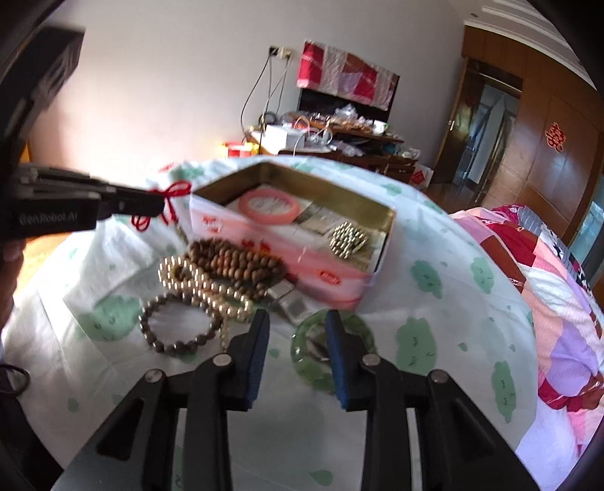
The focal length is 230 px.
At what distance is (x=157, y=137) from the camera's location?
1135mm

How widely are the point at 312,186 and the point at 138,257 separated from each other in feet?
0.760

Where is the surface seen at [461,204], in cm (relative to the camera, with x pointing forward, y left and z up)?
(256.1, -232.0, 73.2)

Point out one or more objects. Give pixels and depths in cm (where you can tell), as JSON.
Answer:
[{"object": "pearl strand", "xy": [204, 287]}, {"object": "cord", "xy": [174, 193]}, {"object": "dark bead bracelet", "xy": [177, 325]}, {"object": "green bangle", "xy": [362, 332]}, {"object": "tin", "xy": [264, 242], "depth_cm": 19.2}, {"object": "metal watch", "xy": [287, 298], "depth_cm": 17.2}]

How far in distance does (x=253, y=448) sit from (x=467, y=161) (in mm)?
4667

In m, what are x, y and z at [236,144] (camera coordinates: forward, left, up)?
(1.389, 0.388, 0.759)

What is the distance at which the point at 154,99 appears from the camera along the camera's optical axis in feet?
3.140

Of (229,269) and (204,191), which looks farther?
(204,191)

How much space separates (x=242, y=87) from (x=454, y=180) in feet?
12.150

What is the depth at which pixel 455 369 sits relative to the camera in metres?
0.150

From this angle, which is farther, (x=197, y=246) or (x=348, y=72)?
(x=348, y=72)

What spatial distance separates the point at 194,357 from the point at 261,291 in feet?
0.253

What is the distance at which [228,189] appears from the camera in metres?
0.271

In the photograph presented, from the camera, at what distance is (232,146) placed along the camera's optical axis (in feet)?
4.334

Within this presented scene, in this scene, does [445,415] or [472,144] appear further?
[472,144]

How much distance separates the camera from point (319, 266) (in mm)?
178

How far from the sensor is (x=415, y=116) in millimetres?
1882

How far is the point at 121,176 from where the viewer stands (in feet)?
3.775
